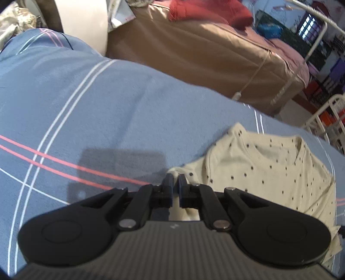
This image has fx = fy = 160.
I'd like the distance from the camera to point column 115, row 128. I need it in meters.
I'd say 0.187 meters.
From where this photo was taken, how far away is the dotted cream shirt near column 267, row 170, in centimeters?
20.6 centimeters or so.
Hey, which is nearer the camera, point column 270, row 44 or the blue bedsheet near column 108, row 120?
The blue bedsheet near column 108, row 120 is in front.
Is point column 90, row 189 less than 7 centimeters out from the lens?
no
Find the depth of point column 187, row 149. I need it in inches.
It's roughly 7.9 inches from the lens.
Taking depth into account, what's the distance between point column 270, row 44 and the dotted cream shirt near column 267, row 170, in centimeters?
Estimated: 106.3 centimeters.
